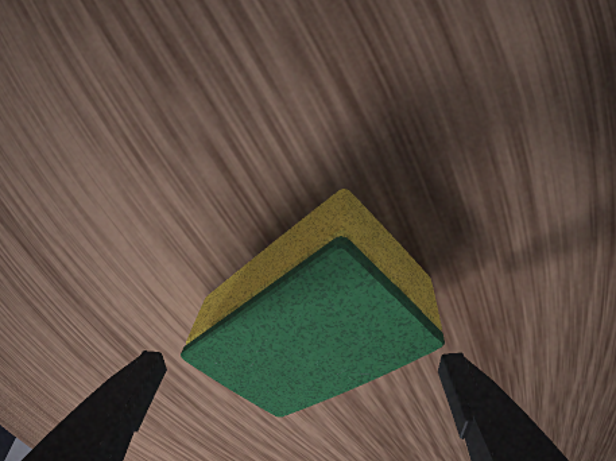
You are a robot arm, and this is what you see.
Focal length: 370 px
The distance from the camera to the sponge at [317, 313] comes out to 12 cm.
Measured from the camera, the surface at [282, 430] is 24 cm away.
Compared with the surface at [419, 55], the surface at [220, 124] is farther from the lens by 2 cm.
